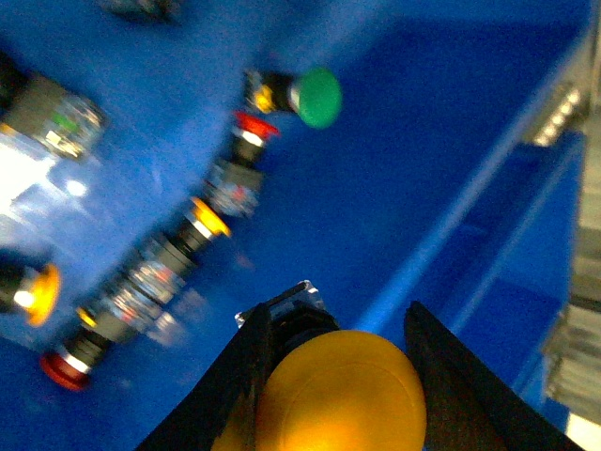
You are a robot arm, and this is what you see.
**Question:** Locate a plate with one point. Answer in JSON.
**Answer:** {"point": null}

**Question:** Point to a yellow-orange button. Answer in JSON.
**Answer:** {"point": [338, 405]}

